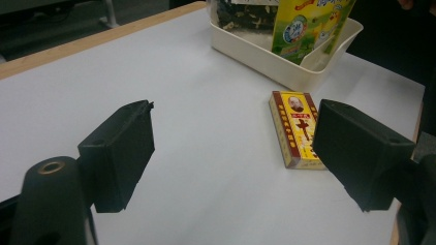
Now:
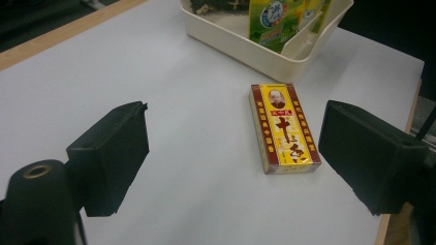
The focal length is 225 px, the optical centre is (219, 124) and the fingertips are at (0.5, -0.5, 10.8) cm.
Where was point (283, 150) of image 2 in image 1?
[304, 146]
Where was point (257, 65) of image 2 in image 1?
[277, 76]
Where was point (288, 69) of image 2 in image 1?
[305, 80]
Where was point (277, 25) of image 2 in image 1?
[296, 42]
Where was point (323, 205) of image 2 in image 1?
[340, 199]
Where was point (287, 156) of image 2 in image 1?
[308, 151]
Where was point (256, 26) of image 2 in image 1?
[278, 41]
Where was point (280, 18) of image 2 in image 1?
[300, 35]
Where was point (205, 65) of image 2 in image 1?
[228, 74]
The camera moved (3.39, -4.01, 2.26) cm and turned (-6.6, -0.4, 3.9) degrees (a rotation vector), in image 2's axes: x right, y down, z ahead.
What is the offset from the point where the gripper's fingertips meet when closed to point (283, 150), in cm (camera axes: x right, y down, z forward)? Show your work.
Same point in image 1: (304, 146)
Lens distortion: small
Without the rotation = (304, 146) rotated by (6.6, 0.4, -3.9) degrees = (306, 114)
Parallax in y = 114 - 150 = -36 px
Pixels from centre = 114 - 124 = -10 px
Depth = (focal length × move down - pixels from centre × move ahead) / parallax = (225 × (-4.01) - (-10) × 2.26) / (-36) = (-902.25 - (-22.6)) / (-36) = -879.65 / (-36) = 24.4 cm
Right of the camera ≈ 7.1 cm
Down from the camera ≈ 2.9 cm
From the fingertips = (right, down, depth) - fingertips = (7.1, 2.9, 24.4) - (0.5, -0.5, 10.8) = (6.6, 3.4, 13.6) cm
Would the fingertips close on that exact spot? no
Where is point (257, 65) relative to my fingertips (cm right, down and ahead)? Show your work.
Same point in image 1: (277, 76)
Lens distortion: small
Without the rotation = (277, 76) rotated by (6.6, 0.4, -3.9) degrees = (276, 44)
Parallax in y = 44 - 65 = -21 px
Pixels from centre = 44 - 124 = -80 px
Depth = (focal length × move down - pixels from centre × move ahead) / parallax = (225 × (-4.01) - (-80) × 2.26) / (-21) = (-902.25 - (-180.8)) / (-21) = -721.45 / (-21) = 34.4 cm
Right of the camera = (x - centre x) × depth / focal length = (257 - 219) × 34.4 / 225 = 5.8 cm
Down from the camera = (y - centre y) × depth / focal length = (65 - 124) × 34.4 / 225 = -9.0 cm
From the fingertips = (right, down, depth) - fingertips = (5.8, -9.0, 34.4) - (0.5, -0.5, 10.8) = (5.3, -8.5, 23.6) cm
Would the fingertips close on that exact spot? no
